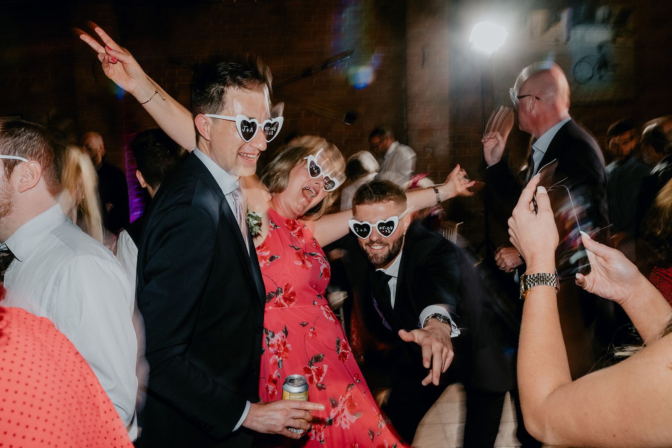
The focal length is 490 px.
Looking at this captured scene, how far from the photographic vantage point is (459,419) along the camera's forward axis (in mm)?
3613

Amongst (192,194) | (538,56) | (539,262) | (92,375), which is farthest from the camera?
(538,56)

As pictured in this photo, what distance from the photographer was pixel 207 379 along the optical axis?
1.49 metres

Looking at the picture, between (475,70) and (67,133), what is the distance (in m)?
5.50

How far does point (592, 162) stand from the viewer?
259 centimetres

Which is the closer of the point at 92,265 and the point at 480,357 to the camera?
the point at 92,265

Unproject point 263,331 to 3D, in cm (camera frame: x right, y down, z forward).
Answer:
(-30, 44, 200)

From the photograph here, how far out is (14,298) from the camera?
1.32 m

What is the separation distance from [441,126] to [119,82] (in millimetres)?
5473

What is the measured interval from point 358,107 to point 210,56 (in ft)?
7.82

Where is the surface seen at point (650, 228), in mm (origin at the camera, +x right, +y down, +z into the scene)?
(1035, 14, 1598)

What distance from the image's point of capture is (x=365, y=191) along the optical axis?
8.60ft

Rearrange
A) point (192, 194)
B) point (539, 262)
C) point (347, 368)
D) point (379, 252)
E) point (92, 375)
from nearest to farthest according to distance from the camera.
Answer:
point (92, 375) → point (539, 262) → point (192, 194) → point (347, 368) → point (379, 252)

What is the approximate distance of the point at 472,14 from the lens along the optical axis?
7.03 metres

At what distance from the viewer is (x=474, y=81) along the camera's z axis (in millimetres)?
6973

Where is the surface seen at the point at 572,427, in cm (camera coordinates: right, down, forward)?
(50, 43, 103)

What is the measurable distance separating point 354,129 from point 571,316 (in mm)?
5156

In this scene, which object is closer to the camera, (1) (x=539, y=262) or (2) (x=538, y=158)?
(1) (x=539, y=262)

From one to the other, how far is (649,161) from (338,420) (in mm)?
3869

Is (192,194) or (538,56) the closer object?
(192,194)

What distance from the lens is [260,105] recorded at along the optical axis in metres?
1.84

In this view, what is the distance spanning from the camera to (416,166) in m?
6.81

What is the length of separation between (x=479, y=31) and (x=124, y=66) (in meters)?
5.60
